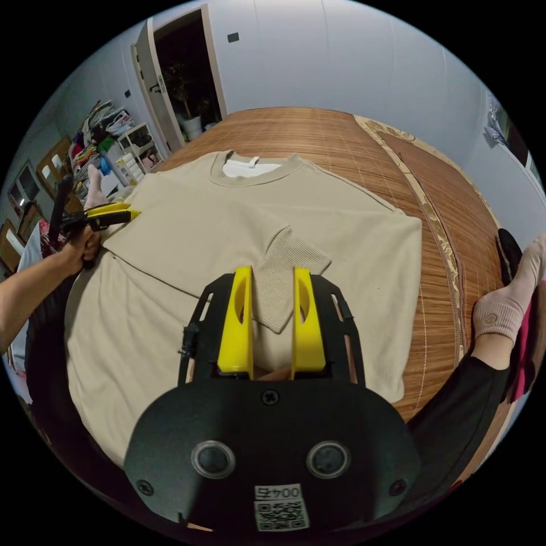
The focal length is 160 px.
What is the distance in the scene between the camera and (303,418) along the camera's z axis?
0.038 metres

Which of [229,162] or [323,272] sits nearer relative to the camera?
[323,272]

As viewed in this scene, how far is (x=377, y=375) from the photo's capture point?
0.373ft

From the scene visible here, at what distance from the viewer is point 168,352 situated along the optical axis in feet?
0.508

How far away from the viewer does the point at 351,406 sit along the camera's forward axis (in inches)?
1.58

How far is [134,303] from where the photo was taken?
0.183m

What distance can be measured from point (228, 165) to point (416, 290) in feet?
1.400

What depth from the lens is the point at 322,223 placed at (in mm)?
205

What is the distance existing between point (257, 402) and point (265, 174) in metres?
0.338

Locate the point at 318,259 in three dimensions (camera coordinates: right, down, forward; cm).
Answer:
(4.9, -1.9, 16.9)

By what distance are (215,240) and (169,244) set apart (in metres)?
0.079

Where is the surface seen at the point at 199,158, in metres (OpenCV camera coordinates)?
(-0.207, -0.328, 0.341)

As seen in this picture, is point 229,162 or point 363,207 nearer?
point 363,207

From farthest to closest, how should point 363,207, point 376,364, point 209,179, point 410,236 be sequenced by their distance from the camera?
1. point 209,179
2. point 363,207
3. point 410,236
4. point 376,364

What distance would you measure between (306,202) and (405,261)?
16.6cm

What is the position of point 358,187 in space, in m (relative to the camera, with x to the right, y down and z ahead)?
(0.159, -0.167, 0.246)

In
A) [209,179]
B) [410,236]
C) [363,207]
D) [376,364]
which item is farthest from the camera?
[209,179]

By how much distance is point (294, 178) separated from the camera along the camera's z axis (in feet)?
0.869

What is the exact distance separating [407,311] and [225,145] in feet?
2.048

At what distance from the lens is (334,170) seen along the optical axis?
0.941 feet

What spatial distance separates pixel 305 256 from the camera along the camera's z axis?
0.170 m

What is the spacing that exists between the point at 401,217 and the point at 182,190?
41.6cm

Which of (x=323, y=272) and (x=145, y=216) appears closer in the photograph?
(x=323, y=272)
